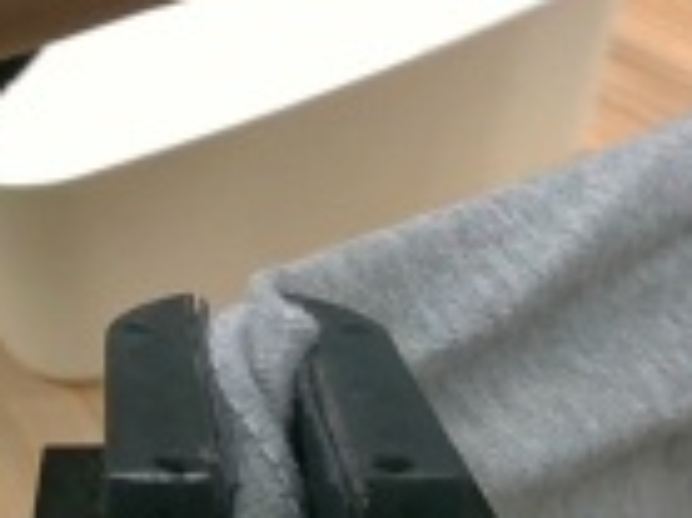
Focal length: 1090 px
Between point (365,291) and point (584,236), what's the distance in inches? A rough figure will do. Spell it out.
One inch.
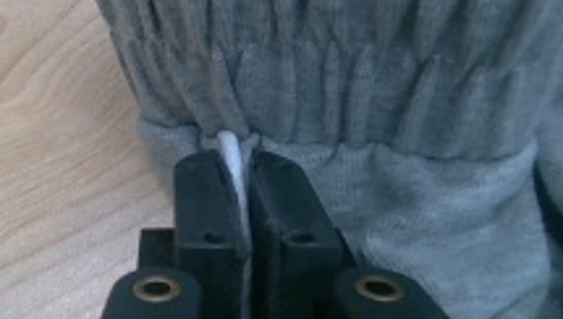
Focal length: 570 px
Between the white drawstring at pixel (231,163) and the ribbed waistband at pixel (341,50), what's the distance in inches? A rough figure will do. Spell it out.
One inch.
